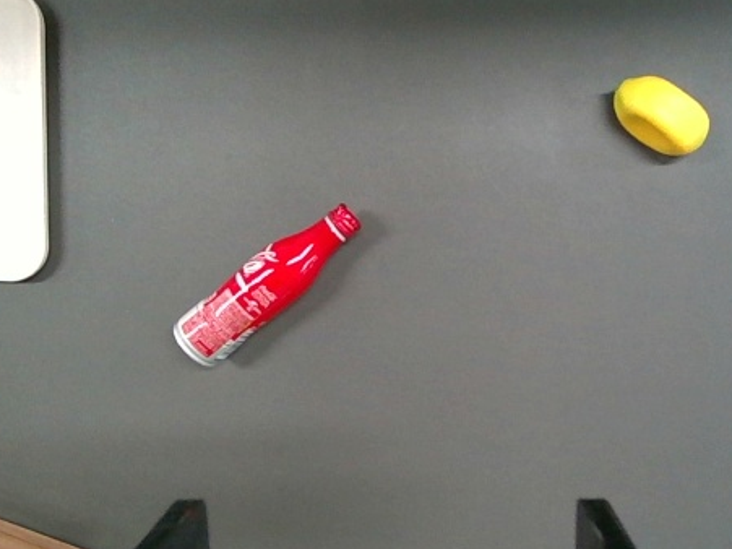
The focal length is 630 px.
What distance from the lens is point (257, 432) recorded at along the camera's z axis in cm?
60.4

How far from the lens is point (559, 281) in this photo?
22.33 inches

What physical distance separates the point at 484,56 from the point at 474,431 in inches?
13.68

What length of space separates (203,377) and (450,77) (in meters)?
0.36

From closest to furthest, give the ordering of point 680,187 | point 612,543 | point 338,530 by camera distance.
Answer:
point 612,543 < point 680,187 < point 338,530

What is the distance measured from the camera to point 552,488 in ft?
1.88

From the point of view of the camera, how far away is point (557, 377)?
570 mm

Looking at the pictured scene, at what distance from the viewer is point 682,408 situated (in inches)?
21.94

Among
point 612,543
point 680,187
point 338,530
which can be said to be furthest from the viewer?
point 338,530

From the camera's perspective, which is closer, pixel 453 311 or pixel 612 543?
pixel 612 543

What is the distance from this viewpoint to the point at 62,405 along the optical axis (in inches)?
24.58

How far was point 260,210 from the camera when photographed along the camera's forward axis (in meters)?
0.60

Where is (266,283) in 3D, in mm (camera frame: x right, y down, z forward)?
(-83, 8, 540)

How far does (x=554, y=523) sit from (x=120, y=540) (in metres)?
0.42

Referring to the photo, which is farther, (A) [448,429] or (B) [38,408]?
(B) [38,408]

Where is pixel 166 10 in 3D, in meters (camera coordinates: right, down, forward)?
(-0.182, -0.243, 0.601)

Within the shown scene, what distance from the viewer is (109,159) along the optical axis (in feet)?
2.01

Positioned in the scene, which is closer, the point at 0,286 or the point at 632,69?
the point at 632,69

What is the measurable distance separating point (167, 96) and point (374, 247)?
237 mm

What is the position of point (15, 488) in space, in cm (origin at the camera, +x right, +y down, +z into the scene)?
(-34.0, 20.9, 63.2)

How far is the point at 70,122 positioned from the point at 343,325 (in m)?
0.32

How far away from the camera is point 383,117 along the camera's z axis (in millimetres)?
581

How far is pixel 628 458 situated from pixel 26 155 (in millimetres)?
635
